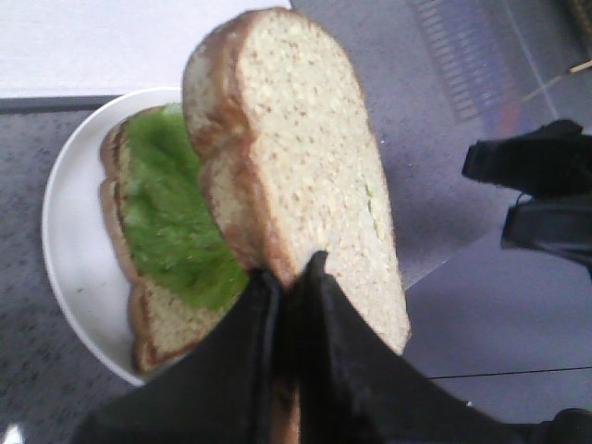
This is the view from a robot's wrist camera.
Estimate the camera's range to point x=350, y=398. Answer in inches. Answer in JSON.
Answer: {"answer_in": 2.6}
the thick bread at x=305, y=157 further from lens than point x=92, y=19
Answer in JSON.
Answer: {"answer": false}
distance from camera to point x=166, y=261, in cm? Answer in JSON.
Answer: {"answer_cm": 23.9}
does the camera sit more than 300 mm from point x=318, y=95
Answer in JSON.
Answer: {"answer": false}
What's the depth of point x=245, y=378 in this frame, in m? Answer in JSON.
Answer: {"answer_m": 0.069}
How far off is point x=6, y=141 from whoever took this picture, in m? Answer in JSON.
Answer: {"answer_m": 0.235}
